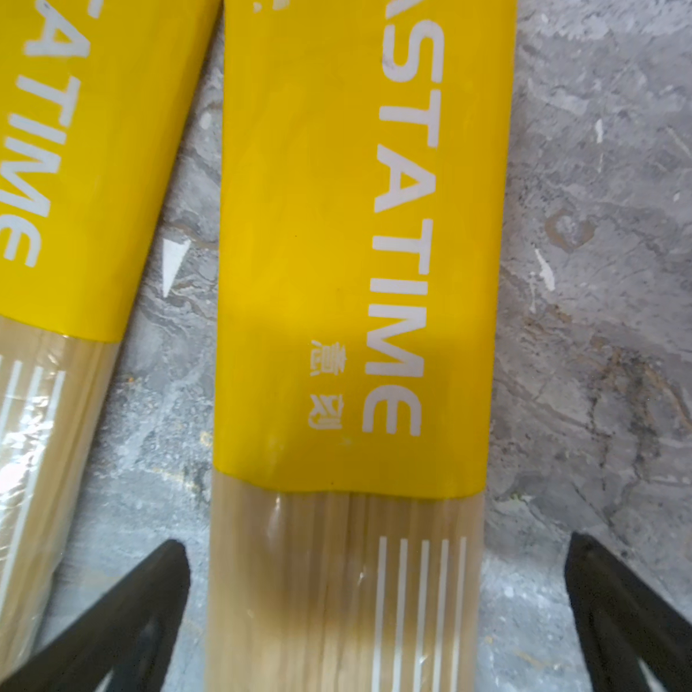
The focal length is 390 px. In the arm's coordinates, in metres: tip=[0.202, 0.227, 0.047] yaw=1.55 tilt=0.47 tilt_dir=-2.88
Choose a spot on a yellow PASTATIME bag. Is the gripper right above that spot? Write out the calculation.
Yellow PASTATIME bag: pixel (366, 116)
Spot straight below the gripper: (370, 549)
Gap right in the image ≈ 0.000 m
Gap up in the image ≈ 0.102 m
Image right, in the arm's axes = (cos(yaw), sin(yaw)) = (cos(1.55), sin(1.55)) = (0.021, 1.000)
Image up, in the arm's axes = (-sin(yaw), cos(yaw)) = (-1.000, 0.021)
Move = gap right · image right + gap up · image up = 0.000 · (0.021, 1.000) + 0.102 · (-1.000, 0.021) = (-0.102, 0.002) m
Target = tip + move = (0.202, 0.227) + (-0.102, 0.002) = (0.100, 0.229) m
Distance to move = √((-0.102)² + 0.002²) = 0.102 m
Lined up (within 0.02 m)? 0.102 ≥ 0.02, so no
